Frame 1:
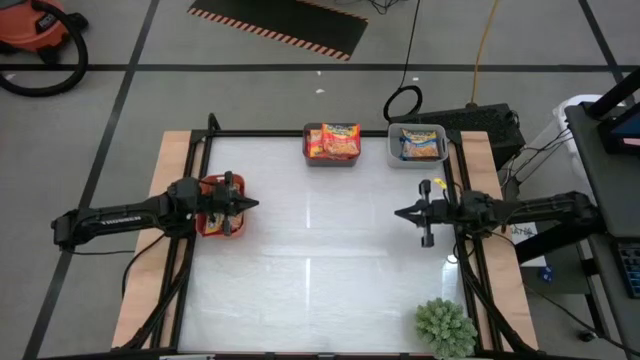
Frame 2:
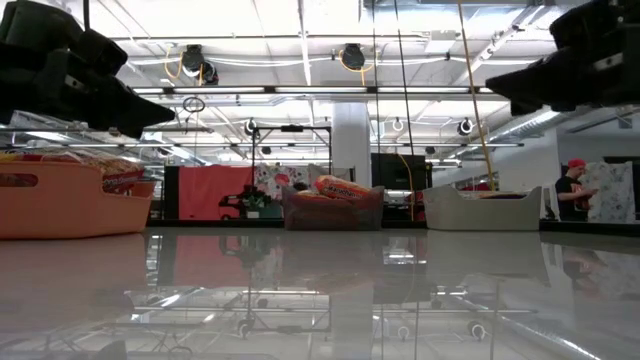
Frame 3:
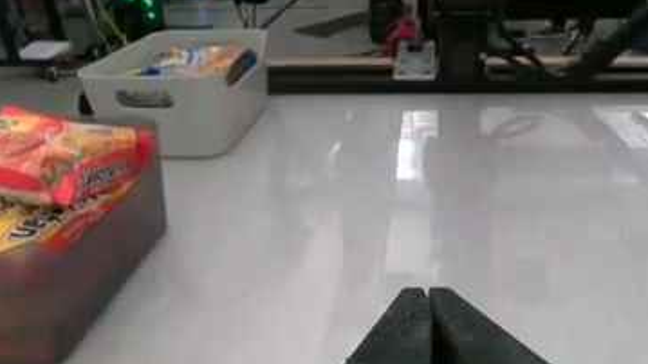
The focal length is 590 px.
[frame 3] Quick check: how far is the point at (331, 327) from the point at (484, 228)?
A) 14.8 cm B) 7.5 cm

A

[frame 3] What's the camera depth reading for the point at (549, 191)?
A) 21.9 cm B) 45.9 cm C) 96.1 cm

B

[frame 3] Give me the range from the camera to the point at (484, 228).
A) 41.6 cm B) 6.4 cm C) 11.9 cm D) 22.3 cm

A

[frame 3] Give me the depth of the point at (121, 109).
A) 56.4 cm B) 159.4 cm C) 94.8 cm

A

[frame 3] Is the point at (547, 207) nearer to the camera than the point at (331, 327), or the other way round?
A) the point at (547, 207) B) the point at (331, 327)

B

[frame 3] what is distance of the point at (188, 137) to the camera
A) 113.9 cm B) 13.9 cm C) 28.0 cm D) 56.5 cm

D

